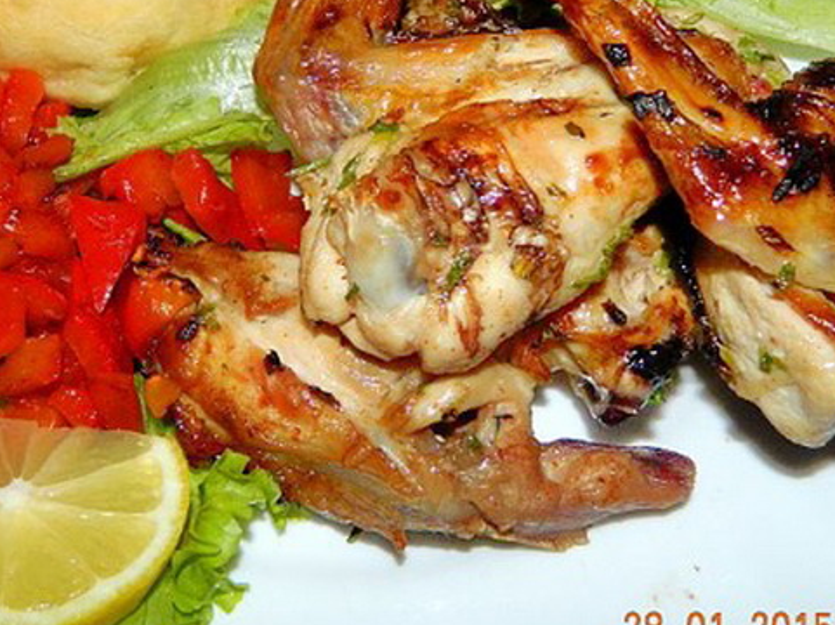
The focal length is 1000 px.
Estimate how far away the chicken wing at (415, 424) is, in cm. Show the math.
Endpoints: (169, 256), (678, 506)
Real size ≈ 9.8 cm
Size in pixels = √((678 − 169)² + (506 − 256)²) = 567 px
Distance from the camera = focal length × real size ÷ size in pixels = 1000 × 9.8 ÷ 567 = 17.3 cm
